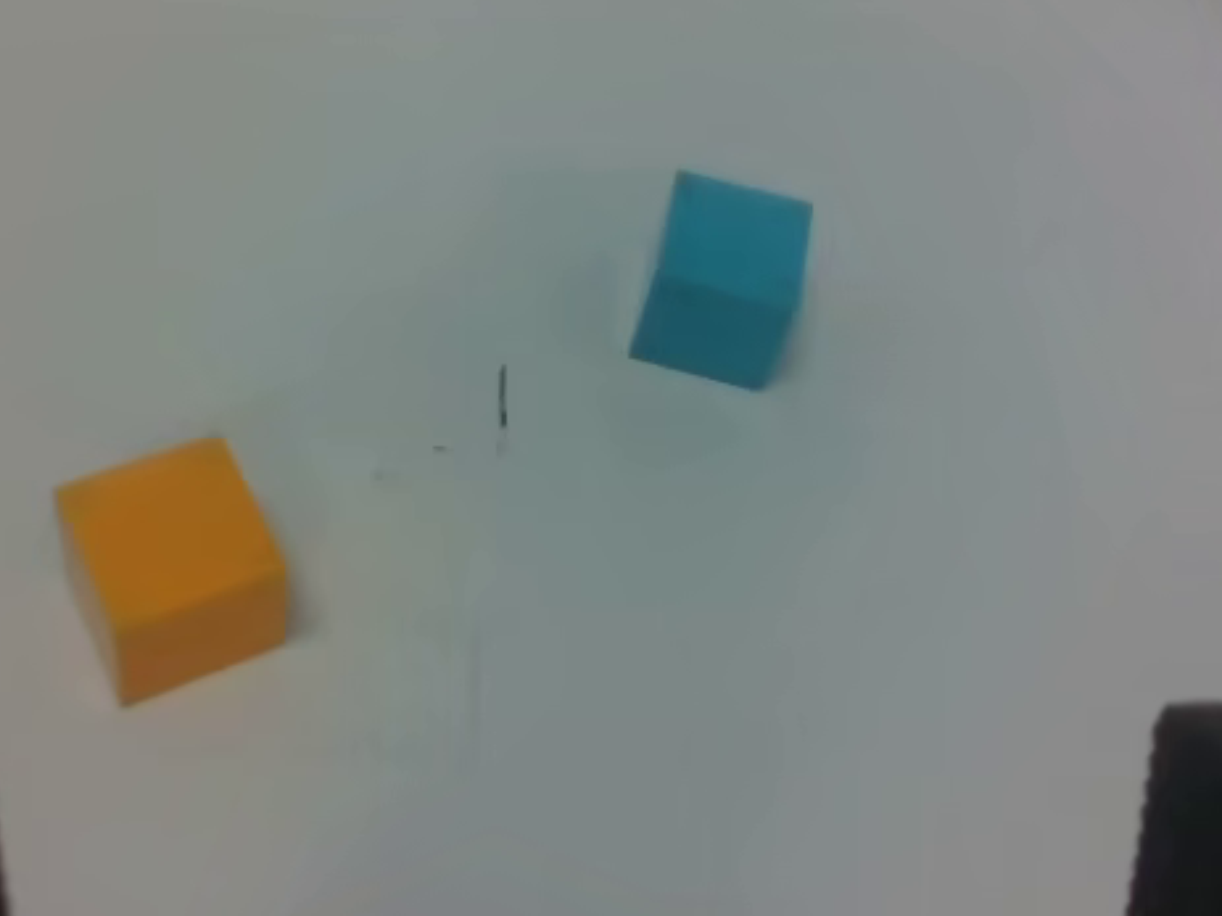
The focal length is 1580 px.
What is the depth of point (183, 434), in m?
0.428
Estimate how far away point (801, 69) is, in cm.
56.0
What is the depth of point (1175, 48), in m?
0.592
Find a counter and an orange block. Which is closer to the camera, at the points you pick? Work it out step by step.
Counter: at (840, 637), depth ~ 41.2 cm
Orange block: at (172, 563), depth ~ 35.7 cm
Depths: 35.7 < 41.2
Closer: orange block
